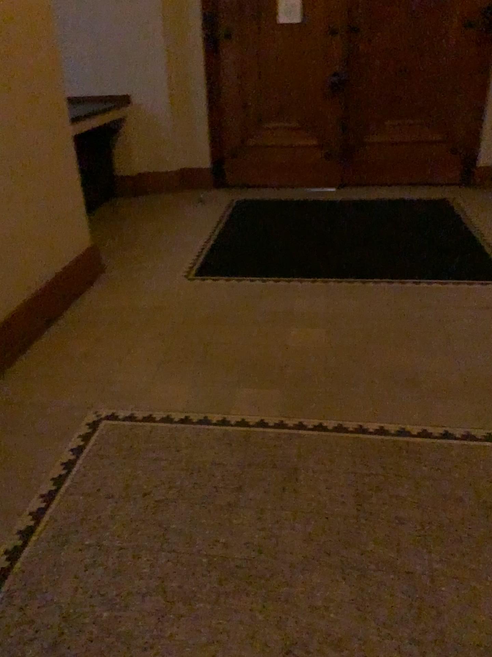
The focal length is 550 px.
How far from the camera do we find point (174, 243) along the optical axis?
426cm

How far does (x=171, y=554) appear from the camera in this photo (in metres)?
1.66

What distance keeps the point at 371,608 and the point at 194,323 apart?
185 centimetres

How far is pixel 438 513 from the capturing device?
5.81 ft

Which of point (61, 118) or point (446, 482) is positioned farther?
point (61, 118)

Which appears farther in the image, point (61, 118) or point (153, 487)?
point (61, 118)

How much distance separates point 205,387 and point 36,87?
1862mm

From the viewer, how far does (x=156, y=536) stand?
5.64ft

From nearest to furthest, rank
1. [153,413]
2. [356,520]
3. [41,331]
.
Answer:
1. [356,520]
2. [153,413]
3. [41,331]

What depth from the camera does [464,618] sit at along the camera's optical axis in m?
1.45

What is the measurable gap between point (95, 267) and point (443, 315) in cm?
222

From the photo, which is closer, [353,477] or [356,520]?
[356,520]

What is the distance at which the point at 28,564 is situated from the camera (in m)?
1.64

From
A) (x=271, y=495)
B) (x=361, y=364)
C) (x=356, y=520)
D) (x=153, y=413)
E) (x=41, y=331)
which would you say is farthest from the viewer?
(x=41, y=331)

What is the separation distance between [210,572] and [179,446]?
1.95 ft

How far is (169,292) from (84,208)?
1860 mm

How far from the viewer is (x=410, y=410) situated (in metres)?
2.26

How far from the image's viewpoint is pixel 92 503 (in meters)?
1.85

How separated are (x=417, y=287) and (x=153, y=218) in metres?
2.51

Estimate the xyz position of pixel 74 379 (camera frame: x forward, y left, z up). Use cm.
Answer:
(256, 80, -27)

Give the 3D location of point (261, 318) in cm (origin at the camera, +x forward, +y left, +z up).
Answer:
(307, -9, 2)

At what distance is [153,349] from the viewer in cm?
281

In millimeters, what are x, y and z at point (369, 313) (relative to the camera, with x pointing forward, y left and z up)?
(3084, -699, 46)
